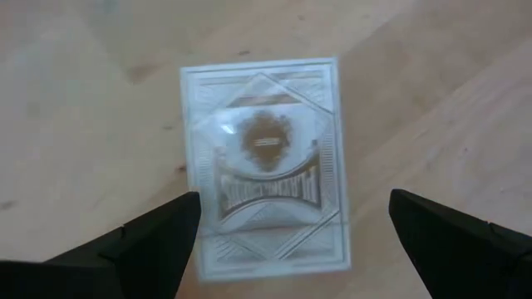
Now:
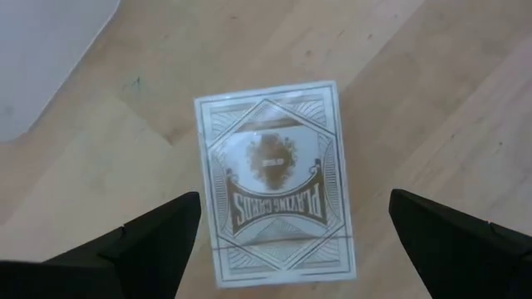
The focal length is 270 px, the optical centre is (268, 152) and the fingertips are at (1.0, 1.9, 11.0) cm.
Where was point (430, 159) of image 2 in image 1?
[400, 152]
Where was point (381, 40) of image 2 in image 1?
[377, 21]
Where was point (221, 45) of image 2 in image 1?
out of view
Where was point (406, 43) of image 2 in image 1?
[401, 29]
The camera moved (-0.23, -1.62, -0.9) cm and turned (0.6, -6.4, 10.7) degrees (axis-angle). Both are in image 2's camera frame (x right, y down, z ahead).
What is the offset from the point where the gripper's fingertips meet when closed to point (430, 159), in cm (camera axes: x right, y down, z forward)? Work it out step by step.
In image 1: (400, 152)
Lens distortion: small
With the camera's turn undone = (400, 152) rotated by (-0.6, 6.4, -10.7) degrees = (437, 126)
Disparity in y = 126 − 159 = -33 px
Pixels from centre = 126 − 152 = -26 px
Depth = (focal length × move down − pixels from centre × move ahead) / disparity = (270 × (-1.62) − (-26) × (-0.9)) / (-33) = (-437.4 − 23.4) / (-33) = -460.8 / (-33) = 14.0 cm
Right of the camera = (x − centre x) × depth / focal length = (430 − 268) × 14.0 / 270 = 8.4 cm
Down from the camera = (y − centre y) × depth / focal length = (159 − 152) × 14.0 / 270 = 0.4 cm
Offset = (right, down, depth) − fingertips = (8.4, 0.4, 14.0) − (1.0, 1.9, 11.0) = (7.4, -1.5, 3.0) cm
Would closing now pinch that exact spot? no
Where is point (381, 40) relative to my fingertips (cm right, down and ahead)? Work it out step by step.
In image 1: (377, 21)
Lens distortion: small
With the camera's turn undone = (377, 21) rotated by (-0.6, 6.4, -10.7) degrees = (385, -3)
Disparity in y = -3 − 40 = -43 px
Pixels from centre = -3 − 152 = -155 px
Depth = (focal length × move down − pixels from centre × move ahead) / disparity = (270 × (-1.62) − (-155) × (-0.9)) / (-43) = (-437.4 − 139.5) / (-43) = -576.9 / (-43) = 13.4 cm
Right of the camera = (x − centre x) × depth / focal length = (381 − 268) × 13.4 / 270 = 5.6 cm
Down from the camera = (y − centre y) × depth / focal length = (40 − 152) × 13.4 / 270 = -5.6 cm
Offset = (right, down, depth) − fingertips = (5.6, -5.6, 13.4) − (1.0, 1.9, 11.0) = (4.6, -7.5, 2.4) cm
Would closing now pinch that exact spot? no
